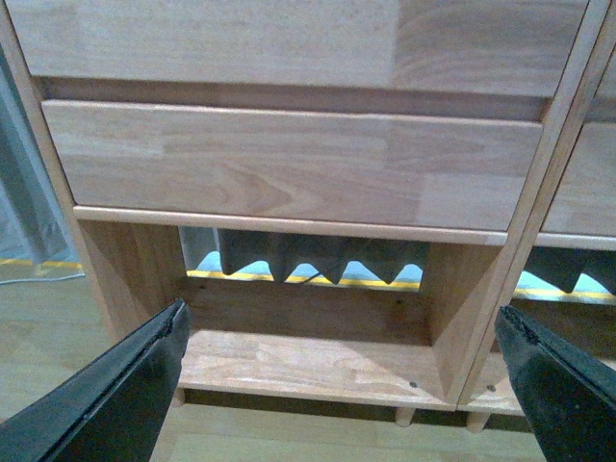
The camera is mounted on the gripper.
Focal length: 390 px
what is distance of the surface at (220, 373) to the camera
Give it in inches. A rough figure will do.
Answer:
29 inches.
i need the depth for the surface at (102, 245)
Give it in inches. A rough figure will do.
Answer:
22 inches.
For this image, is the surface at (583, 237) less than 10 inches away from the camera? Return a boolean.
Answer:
False
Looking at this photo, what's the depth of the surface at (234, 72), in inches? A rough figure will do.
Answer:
15 inches.
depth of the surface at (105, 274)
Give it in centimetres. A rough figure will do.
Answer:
58 centimetres.
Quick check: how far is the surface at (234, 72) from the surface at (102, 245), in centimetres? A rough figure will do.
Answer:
34 centimetres.
